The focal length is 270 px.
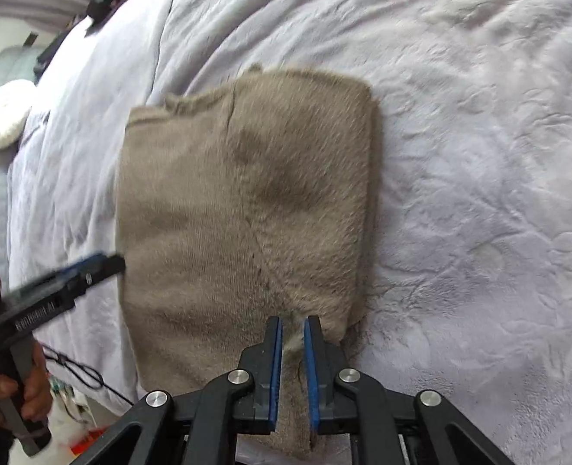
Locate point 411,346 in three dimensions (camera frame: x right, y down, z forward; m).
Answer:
(0.076, 0.068, 0.138)

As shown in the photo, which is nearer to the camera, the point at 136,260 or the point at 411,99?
the point at 411,99

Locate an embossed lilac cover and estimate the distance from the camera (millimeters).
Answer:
(492, 178), 126 millimeters

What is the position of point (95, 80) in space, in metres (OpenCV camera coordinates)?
(-0.364, -0.302, 0.351)

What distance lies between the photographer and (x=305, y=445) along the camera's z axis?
0.12 metres

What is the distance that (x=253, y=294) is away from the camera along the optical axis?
15.2cm

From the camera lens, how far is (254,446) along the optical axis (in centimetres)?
16.1

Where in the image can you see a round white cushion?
(3, 118)

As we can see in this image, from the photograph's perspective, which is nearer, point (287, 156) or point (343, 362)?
point (343, 362)

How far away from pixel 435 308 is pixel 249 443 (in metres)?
0.17

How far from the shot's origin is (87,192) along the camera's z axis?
328mm

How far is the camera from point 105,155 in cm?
30.5

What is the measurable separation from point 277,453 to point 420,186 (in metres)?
0.22

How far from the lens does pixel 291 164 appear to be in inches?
5.92

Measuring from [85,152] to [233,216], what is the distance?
0.38 metres

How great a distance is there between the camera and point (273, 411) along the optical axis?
2.50 inches

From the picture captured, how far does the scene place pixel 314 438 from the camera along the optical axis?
123 mm

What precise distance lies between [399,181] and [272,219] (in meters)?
0.08

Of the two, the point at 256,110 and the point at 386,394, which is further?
the point at 256,110
